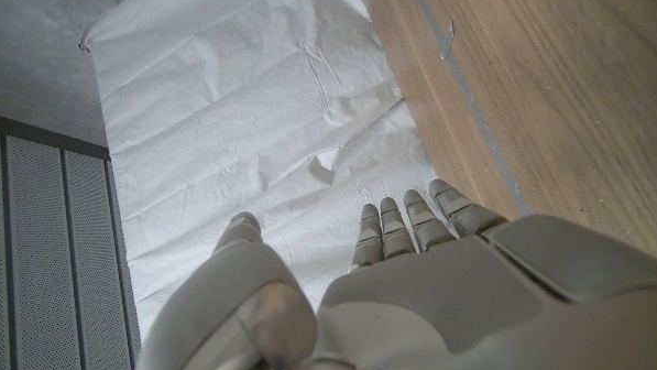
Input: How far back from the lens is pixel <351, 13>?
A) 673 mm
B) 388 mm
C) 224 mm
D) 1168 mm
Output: A
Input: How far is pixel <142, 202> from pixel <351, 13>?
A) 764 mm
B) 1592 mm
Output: A
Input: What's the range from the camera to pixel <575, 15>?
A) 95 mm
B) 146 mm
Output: B
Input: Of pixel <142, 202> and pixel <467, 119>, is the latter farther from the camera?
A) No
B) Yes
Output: A
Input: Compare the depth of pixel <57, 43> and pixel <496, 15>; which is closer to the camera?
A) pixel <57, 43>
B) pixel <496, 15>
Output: B
